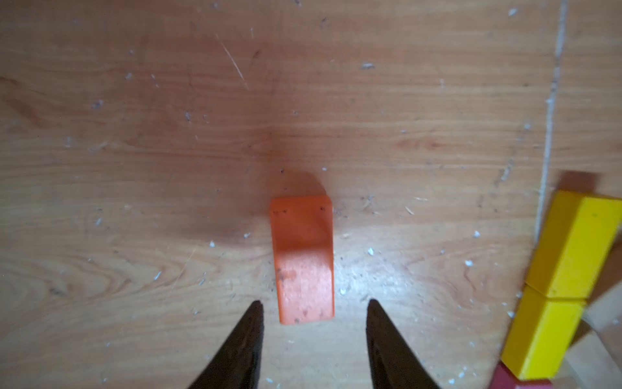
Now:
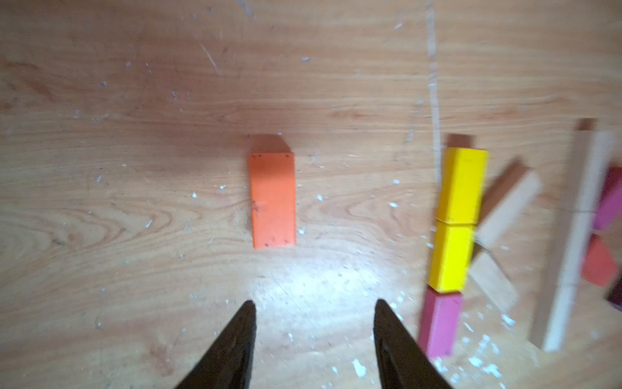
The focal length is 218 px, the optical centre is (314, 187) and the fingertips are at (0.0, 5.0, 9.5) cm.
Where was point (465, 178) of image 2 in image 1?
[584, 240]
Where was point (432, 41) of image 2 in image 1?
[561, 34]
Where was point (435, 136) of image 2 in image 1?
[542, 174]
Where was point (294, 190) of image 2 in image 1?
[333, 249]
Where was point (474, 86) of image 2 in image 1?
[613, 103]
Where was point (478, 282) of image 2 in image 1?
[575, 369]
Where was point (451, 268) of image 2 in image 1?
[542, 352]
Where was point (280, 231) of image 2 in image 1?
[314, 303]
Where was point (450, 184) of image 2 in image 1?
[560, 248]
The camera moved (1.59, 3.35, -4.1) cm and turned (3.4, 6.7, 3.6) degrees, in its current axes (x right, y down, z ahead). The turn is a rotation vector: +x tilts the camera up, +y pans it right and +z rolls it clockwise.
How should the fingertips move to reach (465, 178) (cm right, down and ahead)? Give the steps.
In image 1: (584, 240)
Lens distortion: small
Corrected for the turn = (584, 240) rotated by (-3.4, -6.7, -3.6) degrees = (533, 232)
Parallax in x = 533 - 465 = 68 px
Pixels from centre = 533 - 314 = 219 px
Depth = (focal length * move right - pixels from centre * move ahead) / parallax = (218 * 1.59 - 219 * (-4.1)) / 68 = (346.62 - (-897.9)) / 68 = 1244.52 / 68 = 18.3 cm
Right of the camera = (x - centre x) * depth / focal length = (465 - 314) * 18.3 / 218 = 12.7 cm
Down from the camera = (y - centre y) * depth / focal length = (178 - 187) * 18.3 / 218 = -0.8 cm
Offset = (right, down, depth) - fingertips = (12.7, -0.8, 18.3) - (0.0, 5.0, 9.5) = (12.7, -5.8, 8.8) cm
Between the fingers? no
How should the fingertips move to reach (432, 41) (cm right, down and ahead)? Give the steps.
In image 1: (561, 34)
Lens distortion: small
Corrected for the turn = (561, 34) rotated by (-3.4, -6.7, -3.6) degrees = (494, 55)
Parallax in x = 494 - 432 = 62 px
Pixels from centre = 494 - 314 = 180 px
Depth = (focal length * move right - pixels from centre * move ahead) / parallax = (218 * 1.59 - 180 * (-4.1)) / 62 = (346.62 - (-738)) / 62 = 1084.62 / 62 = 17.5 cm
Right of the camera: about 9.5 cm
Down from the camera: about -11.1 cm
Offset = (right, down, depth) - fingertips = (9.5, -11.1, 17.5) - (0.0, 5.0, 9.5) = (9.5, -16.1, 8.0) cm
Between the fingers? no
